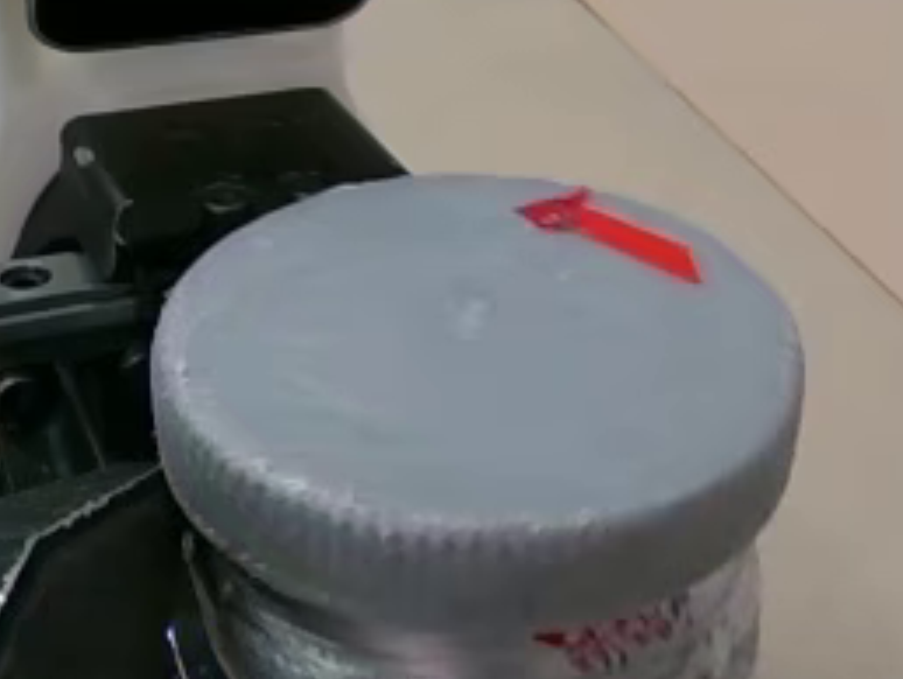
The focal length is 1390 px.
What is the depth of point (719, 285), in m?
0.109
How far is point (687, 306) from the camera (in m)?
0.106
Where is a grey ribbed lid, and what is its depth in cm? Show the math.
Location: (449, 414)
Edges: (155, 400), (799, 400)
Apparent size = 799 - 155 = 644 px
Real size ≈ 4.5 cm
Distance = focal length · real size / apparent size = 1390 · 4.5 / 644 = 9.7 cm
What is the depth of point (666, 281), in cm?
10.9
